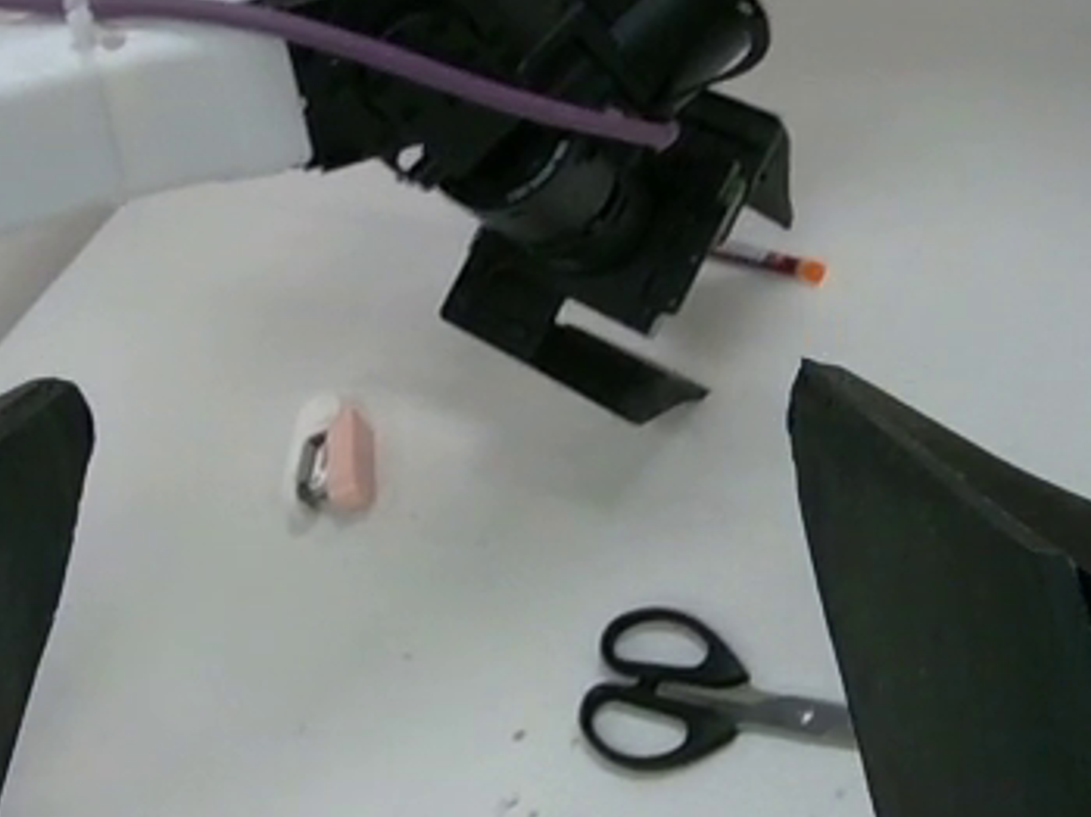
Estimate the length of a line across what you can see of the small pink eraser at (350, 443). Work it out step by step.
Real span ≈ 5.5 cm
Edge pixels: (350, 406), (350, 512)
Span in pixels = 512 − 406 = 106 px
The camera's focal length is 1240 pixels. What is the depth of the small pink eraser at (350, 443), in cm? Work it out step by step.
Depth = focal length × real span ÷ span in pixels = 1240 × 5.5 ÷ 106 = 64.3 cm
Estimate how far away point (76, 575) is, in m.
0.670
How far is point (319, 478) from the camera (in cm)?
61.5
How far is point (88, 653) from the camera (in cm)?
62.8
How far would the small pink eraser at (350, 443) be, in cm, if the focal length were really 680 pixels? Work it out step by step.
Depth = focal length × real span ÷ span in pixels = 680 × 5.5 ÷ 106 = 35.3 cm
